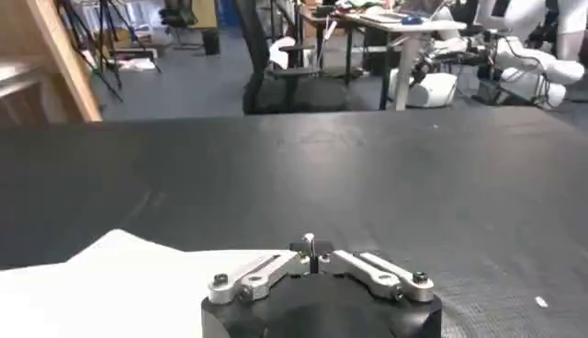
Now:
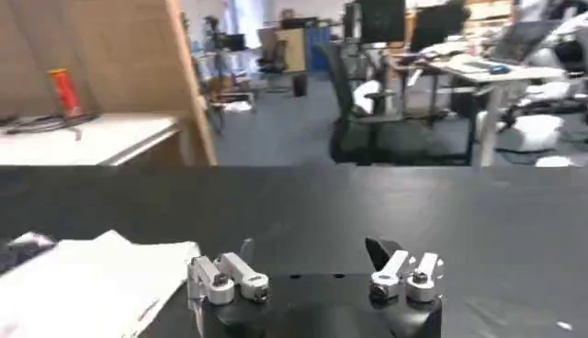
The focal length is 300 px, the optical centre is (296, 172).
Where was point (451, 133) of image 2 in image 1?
[366, 92]
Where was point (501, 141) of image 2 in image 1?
[409, 98]
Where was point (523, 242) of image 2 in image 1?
[465, 190]
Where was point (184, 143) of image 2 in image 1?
[46, 99]
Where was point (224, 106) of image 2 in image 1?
[121, 63]
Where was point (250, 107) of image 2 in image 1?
[154, 65]
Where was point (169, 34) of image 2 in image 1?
out of view
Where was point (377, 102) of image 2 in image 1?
[292, 55]
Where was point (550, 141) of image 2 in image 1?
[450, 97]
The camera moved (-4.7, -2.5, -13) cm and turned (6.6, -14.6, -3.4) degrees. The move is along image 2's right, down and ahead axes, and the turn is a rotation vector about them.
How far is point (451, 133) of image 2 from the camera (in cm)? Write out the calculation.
Match in image 1: (366, 92)
Lens distortion: small
Without the rotation = (366, 92) rotated by (-6.6, 14.6, 3.4) degrees = (455, 129)
Parallax in x = 455 − 451 = 4 px, too small to triangulate
Estimated depth ≈ 306.5 cm
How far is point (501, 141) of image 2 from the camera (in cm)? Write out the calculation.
Match in image 1: (409, 98)
Lens distortion: small
Without the rotation = (409, 98) rotated by (-6.6, 14.6, 3.4) degrees = (508, 136)
Parallax in x = 508 − 501 = 7 px, too small to triangulate
Estimated depth ≈ 249.0 cm
